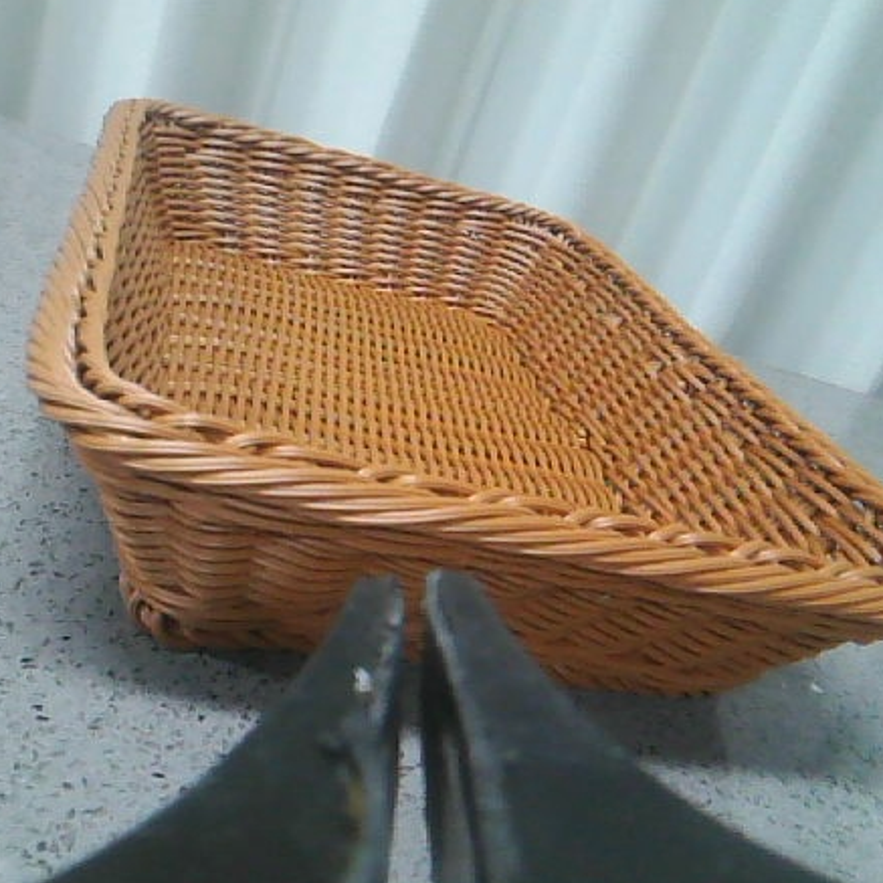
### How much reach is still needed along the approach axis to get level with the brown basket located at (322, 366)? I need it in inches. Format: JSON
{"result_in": 10.3}

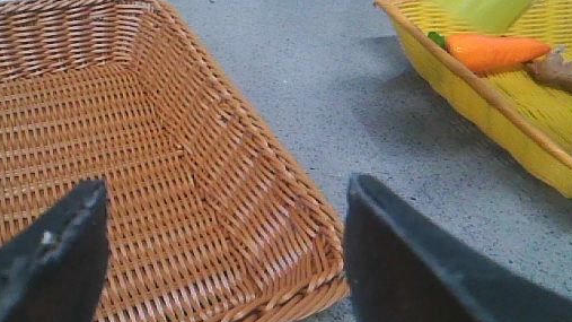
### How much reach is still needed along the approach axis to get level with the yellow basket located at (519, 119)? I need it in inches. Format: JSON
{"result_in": 10.9}

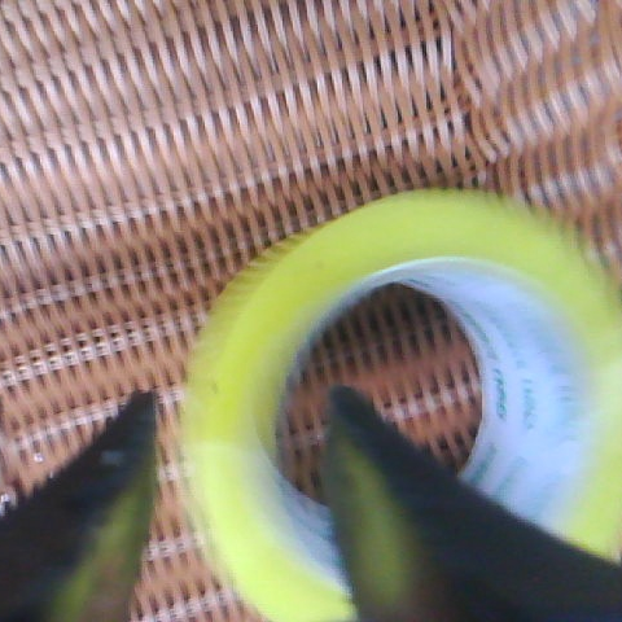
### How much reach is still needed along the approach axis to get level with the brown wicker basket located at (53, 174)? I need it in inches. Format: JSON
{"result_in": 4.0}

